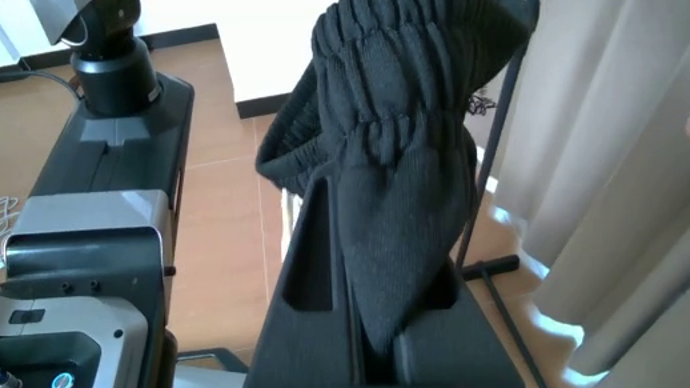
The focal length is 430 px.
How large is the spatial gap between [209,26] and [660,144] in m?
2.329

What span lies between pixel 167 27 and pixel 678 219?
2510 mm

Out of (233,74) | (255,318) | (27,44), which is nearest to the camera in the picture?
(255,318)

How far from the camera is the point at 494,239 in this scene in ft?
4.742

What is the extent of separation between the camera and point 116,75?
0.467m

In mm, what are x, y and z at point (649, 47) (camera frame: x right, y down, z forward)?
(516, -249, 748)

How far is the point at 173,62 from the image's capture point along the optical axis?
7.694ft

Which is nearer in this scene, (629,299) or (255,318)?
(629,299)

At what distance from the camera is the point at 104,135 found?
0.488 metres

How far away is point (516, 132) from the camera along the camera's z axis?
124.3 cm

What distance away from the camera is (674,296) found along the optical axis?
77.3 centimetres

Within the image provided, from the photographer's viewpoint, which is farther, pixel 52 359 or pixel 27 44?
pixel 27 44

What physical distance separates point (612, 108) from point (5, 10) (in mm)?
2825

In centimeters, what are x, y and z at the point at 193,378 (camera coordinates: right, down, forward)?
(-32.5, 39.5, 90.3)

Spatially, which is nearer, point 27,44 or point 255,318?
point 255,318

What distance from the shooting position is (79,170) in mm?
454

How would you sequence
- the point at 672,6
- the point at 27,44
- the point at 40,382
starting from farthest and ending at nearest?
the point at 27,44, the point at 672,6, the point at 40,382

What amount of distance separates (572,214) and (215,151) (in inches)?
52.84

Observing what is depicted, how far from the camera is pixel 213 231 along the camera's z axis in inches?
59.06

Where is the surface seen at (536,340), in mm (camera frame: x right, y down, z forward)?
(524, 403, 1202)

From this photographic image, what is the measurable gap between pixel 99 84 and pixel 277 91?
1.488 meters

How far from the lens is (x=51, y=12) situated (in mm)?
411

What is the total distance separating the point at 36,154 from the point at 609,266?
2221mm
